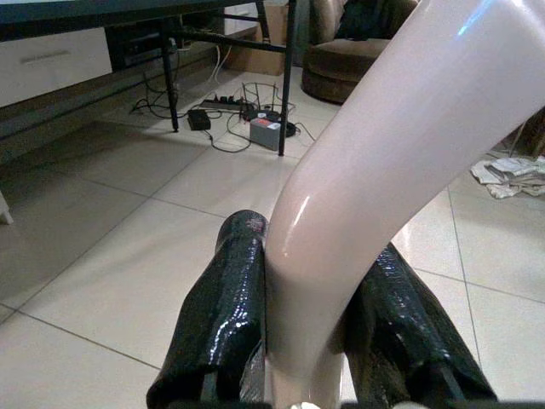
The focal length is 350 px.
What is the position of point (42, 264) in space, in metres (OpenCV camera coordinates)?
(-0.602, 0.164, 0.892)

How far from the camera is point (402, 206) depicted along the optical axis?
6.0cm

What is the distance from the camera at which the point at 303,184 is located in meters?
0.064

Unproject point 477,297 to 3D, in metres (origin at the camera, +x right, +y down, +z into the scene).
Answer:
(0.529, 0.250, 0.891)

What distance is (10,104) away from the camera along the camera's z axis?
0.900m

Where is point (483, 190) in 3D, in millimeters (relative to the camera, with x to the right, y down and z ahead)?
(796, -42, 1301)

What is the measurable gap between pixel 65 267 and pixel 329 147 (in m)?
1.006

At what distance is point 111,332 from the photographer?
2.472 ft

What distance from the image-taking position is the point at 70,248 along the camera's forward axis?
36.95 inches

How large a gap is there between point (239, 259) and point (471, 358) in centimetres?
4.4

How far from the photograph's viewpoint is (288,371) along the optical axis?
3.05 inches

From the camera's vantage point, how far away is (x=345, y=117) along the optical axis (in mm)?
62

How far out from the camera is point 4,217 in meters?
0.987

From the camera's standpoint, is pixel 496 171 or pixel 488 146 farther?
pixel 496 171

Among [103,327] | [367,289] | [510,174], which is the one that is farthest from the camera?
[510,174]

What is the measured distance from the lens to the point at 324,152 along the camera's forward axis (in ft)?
0.205

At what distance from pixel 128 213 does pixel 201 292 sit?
1105 millimetres

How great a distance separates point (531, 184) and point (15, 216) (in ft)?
5.796

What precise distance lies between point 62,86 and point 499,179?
61.41 inches

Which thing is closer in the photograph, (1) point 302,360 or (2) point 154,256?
(1) point 302,360

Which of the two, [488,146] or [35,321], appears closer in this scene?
[488,146]

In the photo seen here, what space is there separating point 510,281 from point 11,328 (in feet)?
4.063

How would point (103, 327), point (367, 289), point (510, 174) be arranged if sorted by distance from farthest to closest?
point (510, 174)
point (103, 327)
point (367, 289)
